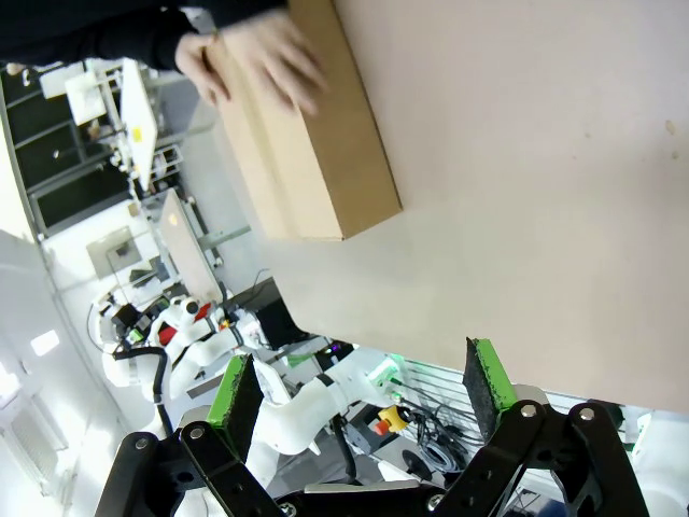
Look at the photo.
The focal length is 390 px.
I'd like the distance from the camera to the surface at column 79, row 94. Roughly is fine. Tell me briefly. Approximately 3422 mm.
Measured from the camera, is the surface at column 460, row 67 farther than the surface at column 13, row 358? nope
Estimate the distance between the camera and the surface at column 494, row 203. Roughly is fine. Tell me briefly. Roughly 394 mm from the viewpoint.
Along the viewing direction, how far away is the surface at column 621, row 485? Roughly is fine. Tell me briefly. Around 64 mm.
